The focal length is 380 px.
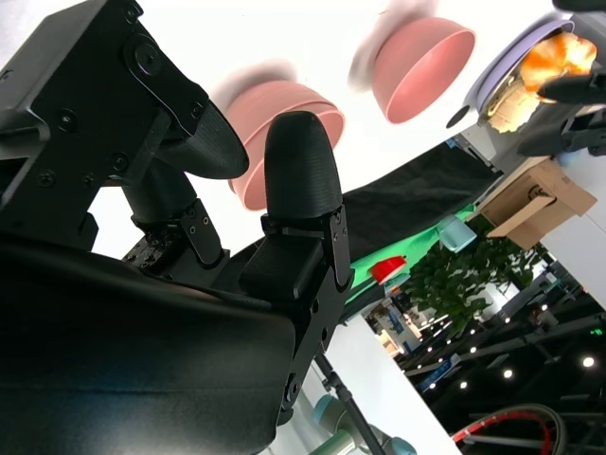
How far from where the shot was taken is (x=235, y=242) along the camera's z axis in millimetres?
561

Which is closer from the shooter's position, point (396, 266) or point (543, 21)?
point (543, 21)

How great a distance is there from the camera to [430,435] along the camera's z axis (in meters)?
1.833

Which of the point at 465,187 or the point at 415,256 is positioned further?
the point at 415,256

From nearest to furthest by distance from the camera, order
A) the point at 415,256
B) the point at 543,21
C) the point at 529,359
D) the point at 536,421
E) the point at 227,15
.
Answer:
the point at 227,15 < the point at 543,21 < the point at 415,256 < the point at 536,421 < the point at 529,359

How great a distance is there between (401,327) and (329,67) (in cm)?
552.9

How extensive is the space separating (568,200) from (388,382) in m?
1.247

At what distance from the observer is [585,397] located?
395.0 cm

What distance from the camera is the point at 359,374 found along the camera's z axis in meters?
1.871

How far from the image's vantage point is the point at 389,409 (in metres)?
1.844

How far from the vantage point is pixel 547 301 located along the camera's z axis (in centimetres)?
494.2

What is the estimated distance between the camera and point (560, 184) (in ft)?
5.906

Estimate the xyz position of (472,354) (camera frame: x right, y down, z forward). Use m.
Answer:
(2.308, 1.716, 5.141)

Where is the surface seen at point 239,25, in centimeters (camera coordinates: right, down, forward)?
(-4.7, -14.4, 26.1)

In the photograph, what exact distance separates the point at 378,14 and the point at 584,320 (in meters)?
5.231

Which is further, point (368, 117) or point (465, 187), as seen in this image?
point (465, 187)

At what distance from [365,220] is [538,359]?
486.2 cm

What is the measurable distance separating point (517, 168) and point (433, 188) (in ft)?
3.571

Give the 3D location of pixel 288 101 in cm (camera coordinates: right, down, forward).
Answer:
(-1.4, -10.3, 30.0)

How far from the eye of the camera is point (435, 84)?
43.7 cm

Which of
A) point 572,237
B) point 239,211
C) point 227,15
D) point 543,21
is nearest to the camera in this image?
point 227,15

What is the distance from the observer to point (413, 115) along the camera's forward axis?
448 mm

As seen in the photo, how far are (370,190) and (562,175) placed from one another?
142.6 centimetres
